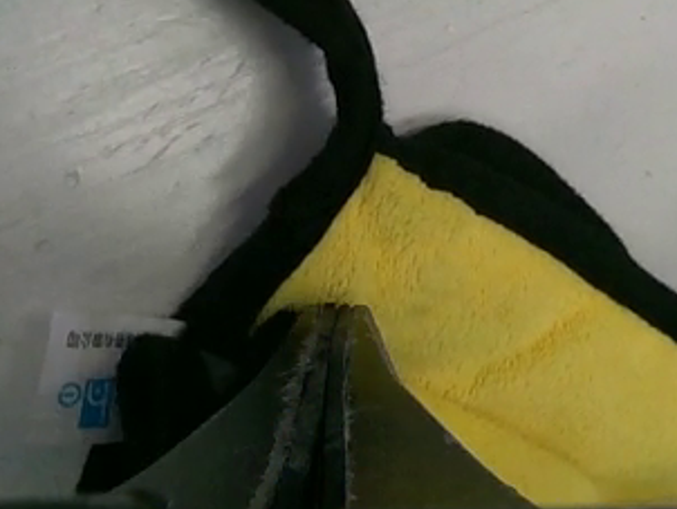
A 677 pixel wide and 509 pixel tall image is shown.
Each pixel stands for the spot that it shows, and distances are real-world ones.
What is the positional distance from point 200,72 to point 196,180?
0.058 feet

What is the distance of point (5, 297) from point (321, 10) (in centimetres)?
6.6

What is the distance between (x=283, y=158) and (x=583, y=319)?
0.07 metres

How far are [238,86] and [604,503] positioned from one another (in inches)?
4.90

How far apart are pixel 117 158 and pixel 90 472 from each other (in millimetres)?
52

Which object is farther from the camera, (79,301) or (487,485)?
(79,301)

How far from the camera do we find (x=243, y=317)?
0.15m

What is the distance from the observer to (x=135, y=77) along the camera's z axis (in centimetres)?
13.5

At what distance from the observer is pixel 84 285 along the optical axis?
0.14 m

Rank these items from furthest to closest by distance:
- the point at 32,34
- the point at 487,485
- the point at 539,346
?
1. the point at 539,346
2. the point at 32,34
3. the point at 487,485

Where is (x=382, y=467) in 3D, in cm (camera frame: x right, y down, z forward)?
(0.4, 1.9, 8.2)

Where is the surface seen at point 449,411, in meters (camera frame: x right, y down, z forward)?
(0.021, 0.029, 0.167)

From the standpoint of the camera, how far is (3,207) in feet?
0.43

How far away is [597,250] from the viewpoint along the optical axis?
18.3 centimetres

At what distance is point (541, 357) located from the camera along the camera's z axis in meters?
0.17

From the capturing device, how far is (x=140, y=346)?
0.15 m

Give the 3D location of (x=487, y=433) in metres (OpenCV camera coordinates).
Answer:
(0.029, 0.035, 0.173)

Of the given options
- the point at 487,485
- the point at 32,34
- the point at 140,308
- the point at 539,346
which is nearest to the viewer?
the point at 487,485

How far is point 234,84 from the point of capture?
0.471ft

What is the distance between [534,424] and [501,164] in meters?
0.05

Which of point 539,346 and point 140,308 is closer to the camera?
point 140,308

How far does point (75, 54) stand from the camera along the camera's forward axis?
13.0 centimetres

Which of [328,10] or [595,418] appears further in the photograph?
[595,418]
